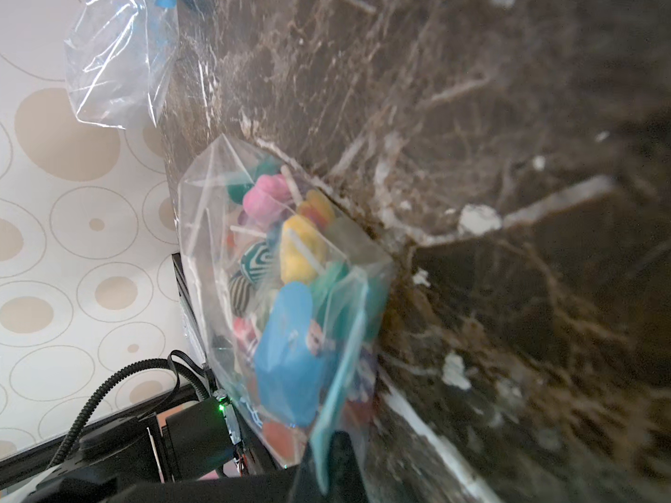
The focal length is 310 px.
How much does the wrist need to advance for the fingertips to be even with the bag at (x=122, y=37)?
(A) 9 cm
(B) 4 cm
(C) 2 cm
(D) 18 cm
D
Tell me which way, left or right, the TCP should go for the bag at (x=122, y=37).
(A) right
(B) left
B
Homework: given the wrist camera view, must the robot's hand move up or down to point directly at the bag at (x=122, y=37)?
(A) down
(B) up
B
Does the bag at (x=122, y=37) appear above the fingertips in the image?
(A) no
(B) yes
B
